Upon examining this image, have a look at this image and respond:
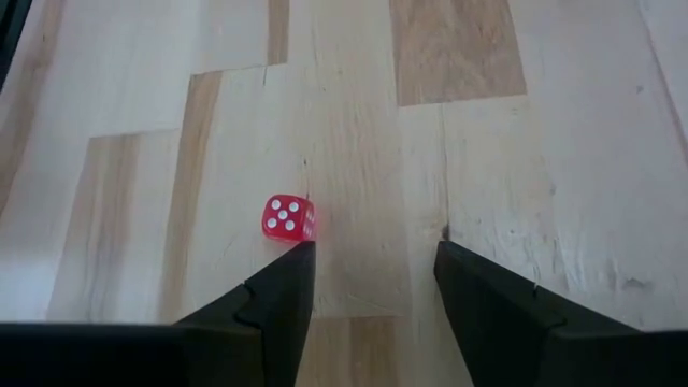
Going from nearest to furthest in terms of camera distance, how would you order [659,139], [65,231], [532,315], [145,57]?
[532,315]
[659,139]
[65,231]
[145,57]

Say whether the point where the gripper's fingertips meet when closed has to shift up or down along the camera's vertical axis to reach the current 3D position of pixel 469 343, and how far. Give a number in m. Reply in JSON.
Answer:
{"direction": "down", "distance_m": 0.018}

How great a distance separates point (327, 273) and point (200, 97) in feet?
0.286

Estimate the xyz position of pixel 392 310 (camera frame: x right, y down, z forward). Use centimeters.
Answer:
(1.4, 3.4, 10.4)

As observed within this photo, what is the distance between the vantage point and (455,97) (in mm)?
122

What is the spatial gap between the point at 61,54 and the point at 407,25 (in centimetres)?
15.9

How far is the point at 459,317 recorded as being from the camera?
0.294 feet

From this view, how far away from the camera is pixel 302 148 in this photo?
0.124 metres

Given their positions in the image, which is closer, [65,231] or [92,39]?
[65,231]

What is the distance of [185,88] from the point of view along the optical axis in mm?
142

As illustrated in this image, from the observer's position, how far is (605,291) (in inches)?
3.84

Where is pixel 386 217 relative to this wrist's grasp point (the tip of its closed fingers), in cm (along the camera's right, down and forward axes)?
(0.3, -1.1, 0.3)

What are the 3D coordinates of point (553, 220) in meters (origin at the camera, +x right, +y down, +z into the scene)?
(0.063, 0.008, 0.105)

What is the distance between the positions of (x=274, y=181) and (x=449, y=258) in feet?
0.209

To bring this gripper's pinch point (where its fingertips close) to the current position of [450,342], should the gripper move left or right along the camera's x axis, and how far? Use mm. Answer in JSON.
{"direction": "right", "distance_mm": 20}

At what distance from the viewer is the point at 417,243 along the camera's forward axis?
108 millimetres

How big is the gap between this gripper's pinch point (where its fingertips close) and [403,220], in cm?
1.3

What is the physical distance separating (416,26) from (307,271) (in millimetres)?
101

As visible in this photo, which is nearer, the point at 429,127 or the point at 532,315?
the point at 532,315

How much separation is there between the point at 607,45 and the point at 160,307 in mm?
175

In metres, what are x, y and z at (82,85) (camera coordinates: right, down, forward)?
(-0.116, -0.048, 0.153)

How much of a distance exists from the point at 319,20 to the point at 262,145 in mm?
58

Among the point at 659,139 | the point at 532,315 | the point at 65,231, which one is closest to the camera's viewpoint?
the point at 532,315

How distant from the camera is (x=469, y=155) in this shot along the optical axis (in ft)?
0.378

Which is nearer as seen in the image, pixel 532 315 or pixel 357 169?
pixel 532 315

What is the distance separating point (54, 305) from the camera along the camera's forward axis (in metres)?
0.123

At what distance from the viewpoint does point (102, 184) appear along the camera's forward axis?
135 mm
